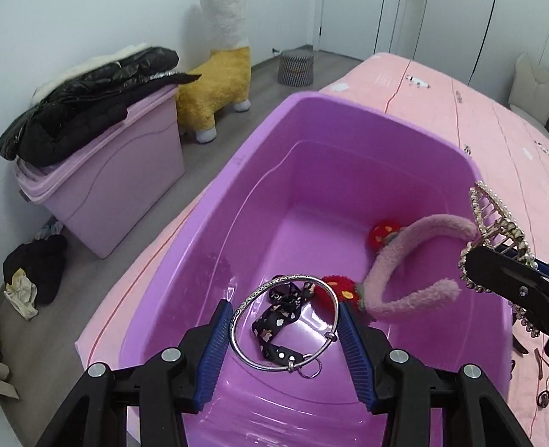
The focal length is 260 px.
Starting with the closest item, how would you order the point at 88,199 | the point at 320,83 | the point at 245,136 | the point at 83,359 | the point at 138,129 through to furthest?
the point at 83,359 < the point at 88,199 < the point at 138,129 < the point at 245,136 < the point at 320,83

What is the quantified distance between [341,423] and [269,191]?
28.5cm

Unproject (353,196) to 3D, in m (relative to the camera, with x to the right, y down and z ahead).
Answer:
(0.117, -0.041, 0.374)

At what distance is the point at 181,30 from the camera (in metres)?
1.173

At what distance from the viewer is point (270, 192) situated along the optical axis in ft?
0.945

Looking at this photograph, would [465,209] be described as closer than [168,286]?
No

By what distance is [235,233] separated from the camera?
0.730ft

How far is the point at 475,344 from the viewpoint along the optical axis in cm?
15.1

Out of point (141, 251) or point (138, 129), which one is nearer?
point (138, 129)

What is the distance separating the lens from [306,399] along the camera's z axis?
0.250 meters

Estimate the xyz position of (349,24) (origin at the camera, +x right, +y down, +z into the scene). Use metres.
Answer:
(0.758, -2.147, 2.086)

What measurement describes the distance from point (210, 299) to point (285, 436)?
18.8 centimetres

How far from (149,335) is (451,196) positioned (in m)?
0.351

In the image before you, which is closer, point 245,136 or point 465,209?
point 465,209

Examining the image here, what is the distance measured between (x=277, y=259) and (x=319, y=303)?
87 mm

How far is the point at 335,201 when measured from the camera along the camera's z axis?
0.391 meters

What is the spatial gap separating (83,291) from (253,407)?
3.083 feet

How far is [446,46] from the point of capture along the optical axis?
1.343 meters

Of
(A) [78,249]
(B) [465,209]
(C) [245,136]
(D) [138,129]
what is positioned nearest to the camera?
(B) [465,209]

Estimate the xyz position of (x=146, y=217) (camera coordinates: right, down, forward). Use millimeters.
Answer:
(-555, -30, 1025)

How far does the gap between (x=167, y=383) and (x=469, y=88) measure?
161.8 centimetres

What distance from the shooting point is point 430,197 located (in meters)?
0.312

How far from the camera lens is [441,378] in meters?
0.062
